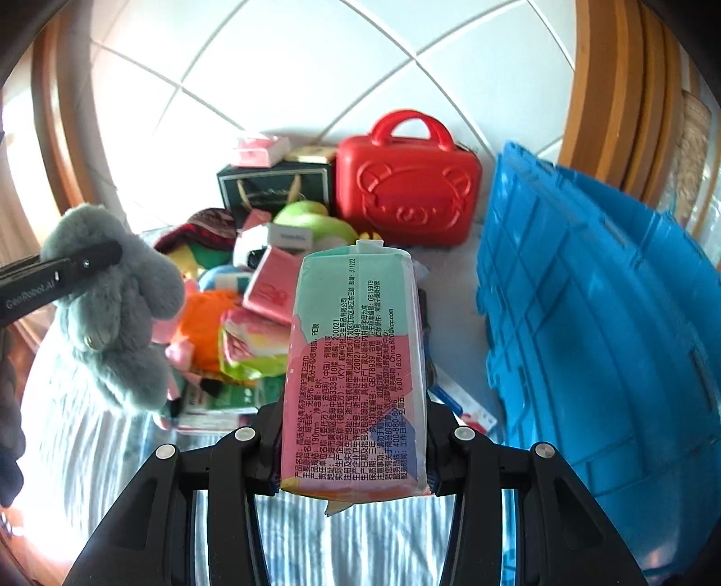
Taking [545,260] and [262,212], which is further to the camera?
[262,212]

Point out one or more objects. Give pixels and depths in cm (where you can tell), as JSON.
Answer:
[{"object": "grey plush toy", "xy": [107, 307]}, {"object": "red moulded case", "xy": [405, 185], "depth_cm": 49.3}, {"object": "blue plastic crate", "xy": [599, 315]}]

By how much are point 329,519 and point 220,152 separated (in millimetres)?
836

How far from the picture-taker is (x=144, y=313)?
163 millimetres

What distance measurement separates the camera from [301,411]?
0.232ft

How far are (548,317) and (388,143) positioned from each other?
429 mm

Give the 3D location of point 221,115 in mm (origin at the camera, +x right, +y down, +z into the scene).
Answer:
(-349, -503, 532)

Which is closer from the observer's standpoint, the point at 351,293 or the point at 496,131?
the point at 351,293

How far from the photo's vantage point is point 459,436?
72 millimetres

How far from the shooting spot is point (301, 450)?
0.066 m

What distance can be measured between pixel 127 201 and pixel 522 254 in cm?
109.1

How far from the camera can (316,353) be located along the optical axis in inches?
3.10

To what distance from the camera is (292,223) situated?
0.508 meters

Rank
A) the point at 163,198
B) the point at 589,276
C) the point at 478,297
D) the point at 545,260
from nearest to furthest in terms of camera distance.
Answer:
the point at 589,276 → the point at 545,260 → the point at 478,297 → the point at 163,198

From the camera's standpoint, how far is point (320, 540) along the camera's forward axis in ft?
0.784

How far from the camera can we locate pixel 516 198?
0.248 m

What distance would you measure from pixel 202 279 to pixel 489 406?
0.500 meters

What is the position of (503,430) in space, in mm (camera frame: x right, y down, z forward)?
(210, 173, 326)
